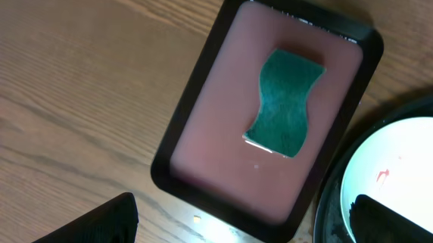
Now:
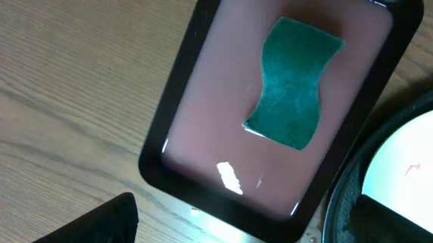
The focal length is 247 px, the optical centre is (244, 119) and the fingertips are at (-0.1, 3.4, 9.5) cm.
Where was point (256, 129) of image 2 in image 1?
[254, 139]
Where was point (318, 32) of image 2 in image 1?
[305, 61]
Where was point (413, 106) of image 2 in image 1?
[383, 120]
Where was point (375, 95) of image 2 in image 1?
[351, 110]
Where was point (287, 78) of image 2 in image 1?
[280, 97]
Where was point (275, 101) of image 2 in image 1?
[271, 116]
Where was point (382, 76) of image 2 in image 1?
[356, 96]
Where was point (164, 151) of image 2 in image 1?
[172, 161]
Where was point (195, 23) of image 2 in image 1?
[206, 52]
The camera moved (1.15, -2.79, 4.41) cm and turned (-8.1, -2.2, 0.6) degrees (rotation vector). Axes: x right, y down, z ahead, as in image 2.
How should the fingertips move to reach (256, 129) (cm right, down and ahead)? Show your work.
Match in image 1: (254, 139)
Lens distortion: small
With the camera's turn undone = (254, 139) rotated by (8.1, 2.2, -0.6) degrees = (264, 104)
Shift in y = 104 - 129 = -25 px
Pixels from centre = 104 - 119 = -15 px
Depth = (focal length × move down - pixels from centre × move ahead) / shift = (247 × (-2.79) - (-15) × 4.41) / (-25) = (-689.13 - (-66.15)) / (-25) = -622.98 / (-25) = 24.9 cm
Right of the camera = (x - centre x) × depth / focal length = (256 - 244) × 24.9 / 247 = 1.2 cm
Down from the camera = (y - centre y) × depth / focal length = (129 - 119) × 24.9 / 247 = 1.0 cm
Offset = (right, down, depth) - fingertips = (1.2, 1.0, 24.9) - (-0.1, 3.4, 9.5) = (1.3, -2.4, 15.4) cm
Between the fingers? no
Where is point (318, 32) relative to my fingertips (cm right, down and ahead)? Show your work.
Match in image 1: (305, 61)
Lens distortion: small
With the camera's turn undone = (305, 61) rotated by (8.1, 2.2, -0.6) degrees = (317, 21)
Shift in y = 21 - 32 = -11 px
Pixels from centre = 21 - 119 = -98 px
Depth = (focal length × move down - pixels from centre × move ahead) / shift = (247 × (-2.79) - (-98) × 4.41) / (-11) = (-689.13 - (-432.18)) / (-11) = -256.95 / (-11) = 23.4 cm
Right of the camera = (x - centre x) × depth / focal length = (318 - 244) × 23.4 / 247 = 7.0 cm
Down from the camera = (y - centre y) × depth / focal length = (32 - 119) × 23.4 / 247 = -8.2 cm
Offset = (right, down, depth) - fingertips = (7.0, -8.2, 23.4) - (-0.1, 3.4, 9.5) = (7.1, -11.6, 13.9) cm
Between the fingers? no
